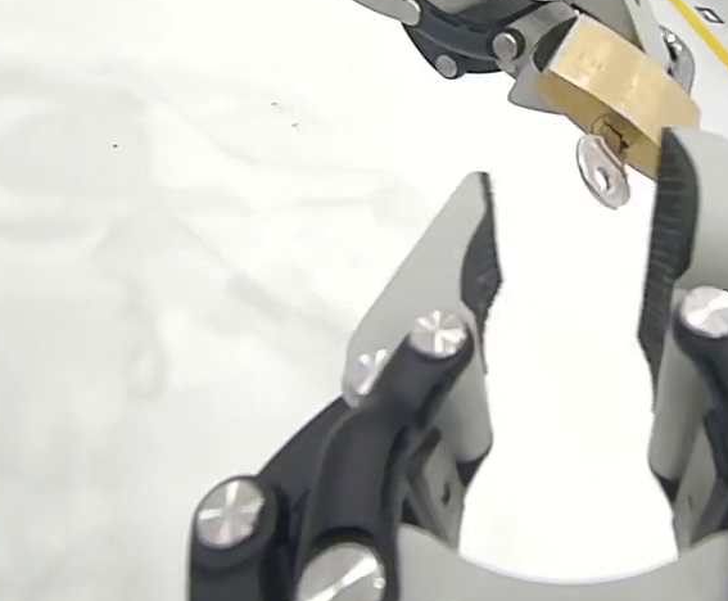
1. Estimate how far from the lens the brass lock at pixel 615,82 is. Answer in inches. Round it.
6 in
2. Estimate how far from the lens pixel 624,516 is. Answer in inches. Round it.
12 in
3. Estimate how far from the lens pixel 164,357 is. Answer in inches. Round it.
13 in
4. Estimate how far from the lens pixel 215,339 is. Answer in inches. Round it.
13 in
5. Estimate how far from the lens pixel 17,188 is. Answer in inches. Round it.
15 in
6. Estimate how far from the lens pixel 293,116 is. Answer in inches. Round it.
17 in
